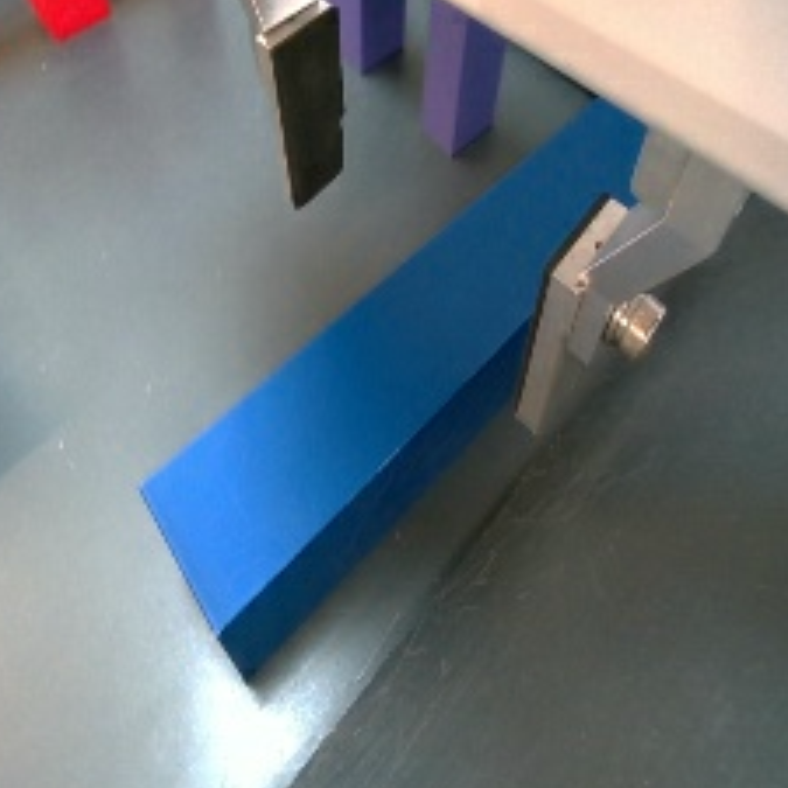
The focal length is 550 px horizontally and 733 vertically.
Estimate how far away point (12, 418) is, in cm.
18.9
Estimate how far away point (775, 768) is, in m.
0.085
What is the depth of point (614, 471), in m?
0.154
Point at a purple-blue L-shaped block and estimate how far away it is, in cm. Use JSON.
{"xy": [271, 506], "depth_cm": 13.8}
